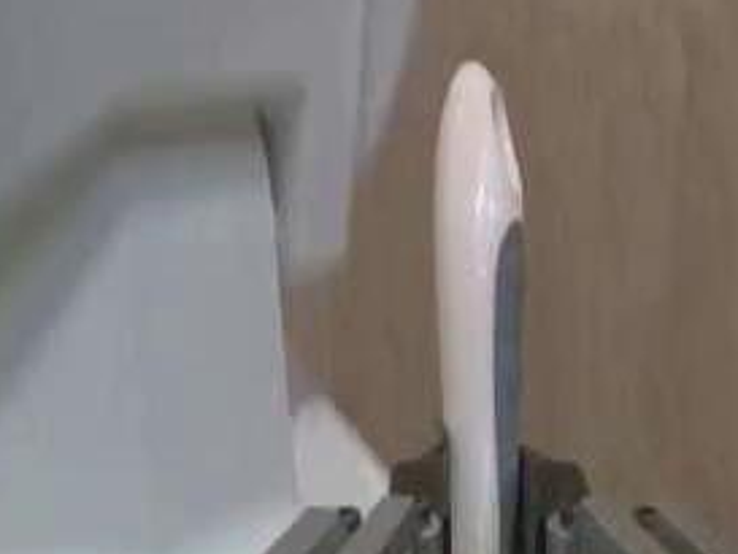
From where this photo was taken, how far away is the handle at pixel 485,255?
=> 172 millimetres.
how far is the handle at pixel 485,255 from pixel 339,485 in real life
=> 135 millimetres.
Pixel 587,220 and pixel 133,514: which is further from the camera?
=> Pixel 587,220.
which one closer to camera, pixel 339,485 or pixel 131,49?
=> Pixel 131,49.
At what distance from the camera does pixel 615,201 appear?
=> 532 millimetres.
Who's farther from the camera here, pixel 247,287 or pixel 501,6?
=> Pixel 501,6.
